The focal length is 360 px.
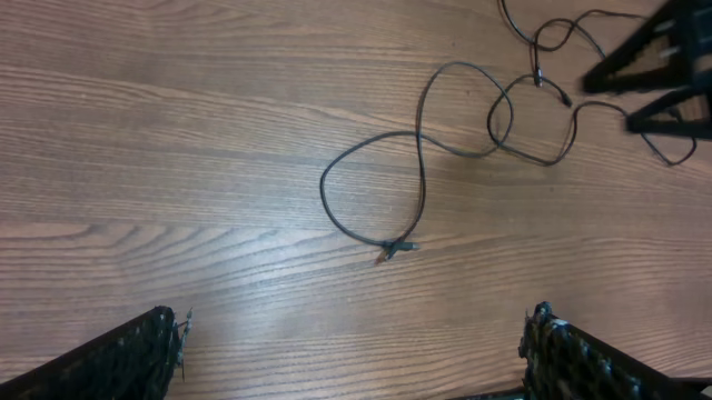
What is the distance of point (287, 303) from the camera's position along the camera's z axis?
1.322 ft

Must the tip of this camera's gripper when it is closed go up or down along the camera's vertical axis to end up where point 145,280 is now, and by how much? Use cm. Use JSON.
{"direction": "down", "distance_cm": 4.7}

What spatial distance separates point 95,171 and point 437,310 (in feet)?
1.380

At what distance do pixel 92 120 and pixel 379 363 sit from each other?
1.361ft

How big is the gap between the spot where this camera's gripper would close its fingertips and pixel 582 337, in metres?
0.053

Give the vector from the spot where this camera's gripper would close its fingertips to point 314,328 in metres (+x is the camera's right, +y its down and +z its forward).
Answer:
(-0.047, 0.110, 0.311)

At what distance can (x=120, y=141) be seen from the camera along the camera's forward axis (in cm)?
38.3

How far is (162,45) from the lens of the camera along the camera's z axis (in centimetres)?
42.2

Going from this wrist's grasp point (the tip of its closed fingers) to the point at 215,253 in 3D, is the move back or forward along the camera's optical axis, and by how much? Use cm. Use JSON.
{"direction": "forward", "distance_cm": 29.4}

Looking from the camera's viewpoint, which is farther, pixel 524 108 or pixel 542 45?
pixel 542 45

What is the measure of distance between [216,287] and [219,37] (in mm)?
303

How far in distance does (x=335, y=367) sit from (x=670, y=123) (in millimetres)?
406

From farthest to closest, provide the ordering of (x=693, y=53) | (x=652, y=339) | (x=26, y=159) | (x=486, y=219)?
(x=652, y=339) → (x=486, y=219) → (x=26, y=159) → (x=693, y=53)

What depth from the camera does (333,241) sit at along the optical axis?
1.432 ft

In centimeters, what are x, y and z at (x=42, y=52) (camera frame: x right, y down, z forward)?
(-33.1, -15.6, 37.7)

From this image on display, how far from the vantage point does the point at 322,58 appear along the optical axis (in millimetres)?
489

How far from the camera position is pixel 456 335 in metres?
0.463

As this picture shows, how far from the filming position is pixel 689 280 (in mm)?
635

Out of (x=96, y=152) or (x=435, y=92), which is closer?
(x=96, y=152)

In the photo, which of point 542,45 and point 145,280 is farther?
point 542,45

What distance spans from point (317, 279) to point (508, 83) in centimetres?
44.9

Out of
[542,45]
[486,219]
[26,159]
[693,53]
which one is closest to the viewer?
[693,53]

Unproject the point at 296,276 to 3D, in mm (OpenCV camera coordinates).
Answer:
(-69, 86, 413)

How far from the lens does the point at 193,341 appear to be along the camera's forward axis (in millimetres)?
364

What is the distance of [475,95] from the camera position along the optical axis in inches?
22.31

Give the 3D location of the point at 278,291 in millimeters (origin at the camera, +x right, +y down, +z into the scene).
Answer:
(-87, 102, 403)

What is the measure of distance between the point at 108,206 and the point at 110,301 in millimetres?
95
